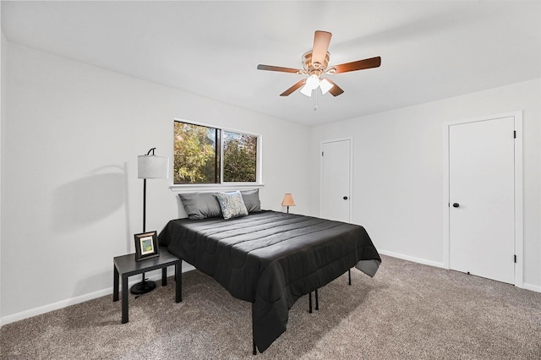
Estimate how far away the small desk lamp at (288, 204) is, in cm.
412.5
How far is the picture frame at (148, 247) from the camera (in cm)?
238.7
